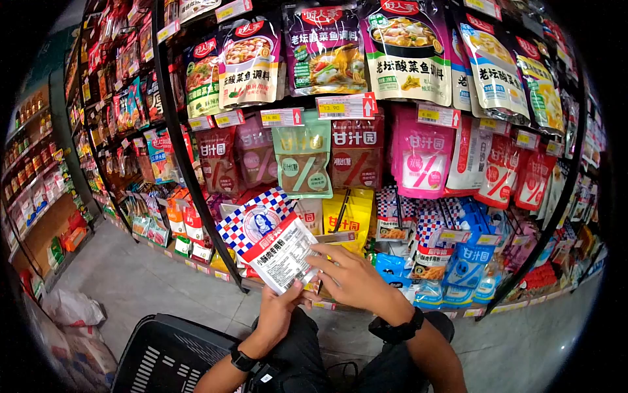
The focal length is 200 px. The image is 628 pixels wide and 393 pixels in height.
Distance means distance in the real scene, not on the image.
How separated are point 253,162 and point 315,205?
0.257 metres

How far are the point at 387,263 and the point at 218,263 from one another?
77.6 centimetres

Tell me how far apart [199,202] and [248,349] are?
0.486 meters

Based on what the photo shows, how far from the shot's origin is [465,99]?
0.275 m

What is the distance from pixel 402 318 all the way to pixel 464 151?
40.5cm

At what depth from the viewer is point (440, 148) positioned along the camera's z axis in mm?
406

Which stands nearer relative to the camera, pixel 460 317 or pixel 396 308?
pixel 396 308

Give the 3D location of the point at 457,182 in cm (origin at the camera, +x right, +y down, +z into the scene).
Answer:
(38.3, -3.9, 40.2)

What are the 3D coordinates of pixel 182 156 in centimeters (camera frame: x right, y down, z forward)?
(-37.5, -12.5, 51.9)

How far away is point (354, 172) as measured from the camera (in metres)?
0.547

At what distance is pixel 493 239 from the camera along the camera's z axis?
0.392m

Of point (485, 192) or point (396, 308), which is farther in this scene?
point (485, 192)

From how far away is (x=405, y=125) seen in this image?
1.366 ft

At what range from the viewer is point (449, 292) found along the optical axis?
0.564 meters

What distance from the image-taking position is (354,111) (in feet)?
1.043

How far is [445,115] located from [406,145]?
0.138 meters

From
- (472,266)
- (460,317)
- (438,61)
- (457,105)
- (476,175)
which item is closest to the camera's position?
(438,61)

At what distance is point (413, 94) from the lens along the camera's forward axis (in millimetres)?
283

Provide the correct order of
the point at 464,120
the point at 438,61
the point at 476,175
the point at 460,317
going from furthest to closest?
the point at 460,317 → the point at 476,175 → the point at 464,120 → the point at 438,61

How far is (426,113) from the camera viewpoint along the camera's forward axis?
0.317 meters

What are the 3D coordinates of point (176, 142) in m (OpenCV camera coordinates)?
(-0.381, -0.163, 0.490)

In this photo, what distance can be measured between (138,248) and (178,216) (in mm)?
806
